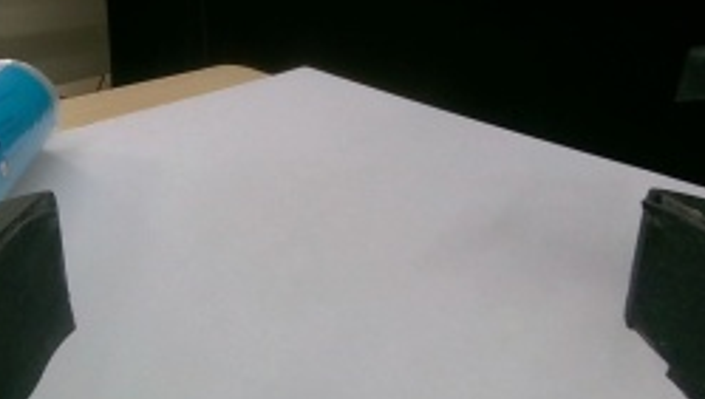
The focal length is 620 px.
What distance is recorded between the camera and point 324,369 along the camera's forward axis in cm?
26.0

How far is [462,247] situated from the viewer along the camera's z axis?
0.376 m

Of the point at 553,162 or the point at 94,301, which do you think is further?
the point at 553,162

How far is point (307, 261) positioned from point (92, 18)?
1.700 meters

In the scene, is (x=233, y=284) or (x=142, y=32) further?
(x=142, y=32)

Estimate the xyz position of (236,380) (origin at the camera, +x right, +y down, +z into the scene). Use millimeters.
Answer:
(-47, 72, 244)

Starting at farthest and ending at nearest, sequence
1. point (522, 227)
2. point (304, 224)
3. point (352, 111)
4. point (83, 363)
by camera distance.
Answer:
point (352, 111), point (522, 227), point (304, 224), point (83, 363)

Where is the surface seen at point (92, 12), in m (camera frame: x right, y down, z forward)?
(-0.778, -0.559, 1.734)

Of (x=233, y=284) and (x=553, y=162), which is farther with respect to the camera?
(x=553, y=162)

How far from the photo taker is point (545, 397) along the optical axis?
274 millimetres

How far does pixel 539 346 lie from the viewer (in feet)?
0.995

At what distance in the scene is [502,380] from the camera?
0.278 metres

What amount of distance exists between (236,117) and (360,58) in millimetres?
531

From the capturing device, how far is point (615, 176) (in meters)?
0.515

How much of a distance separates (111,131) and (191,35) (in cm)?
86.2

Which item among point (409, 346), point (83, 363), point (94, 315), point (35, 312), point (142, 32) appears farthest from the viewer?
point (142, 32)

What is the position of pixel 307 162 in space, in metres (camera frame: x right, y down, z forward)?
(-0.034, -0.027, 0.444)

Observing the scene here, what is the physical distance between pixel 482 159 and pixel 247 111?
0.197m

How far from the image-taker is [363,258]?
34.3 centimetres

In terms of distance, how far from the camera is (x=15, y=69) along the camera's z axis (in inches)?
13.50

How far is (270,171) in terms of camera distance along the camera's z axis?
420 millimetres

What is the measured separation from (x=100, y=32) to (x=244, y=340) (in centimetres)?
178.2

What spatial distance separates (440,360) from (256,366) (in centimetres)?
8.3
